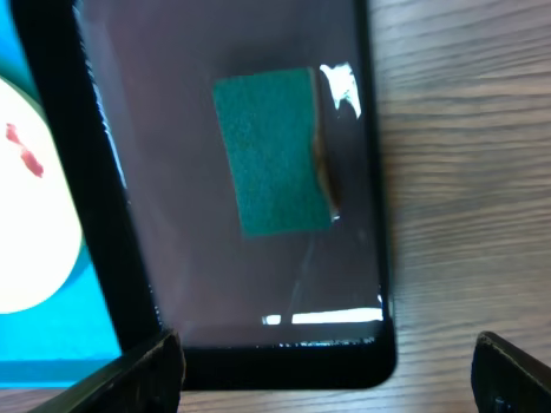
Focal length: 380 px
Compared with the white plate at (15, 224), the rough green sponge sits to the right in the photo.
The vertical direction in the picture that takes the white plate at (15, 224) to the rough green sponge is up.
